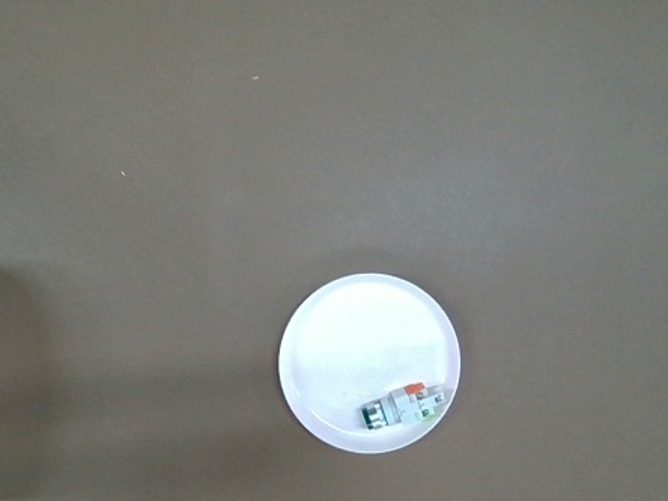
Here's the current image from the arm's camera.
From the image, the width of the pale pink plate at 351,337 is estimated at 0.186 m.
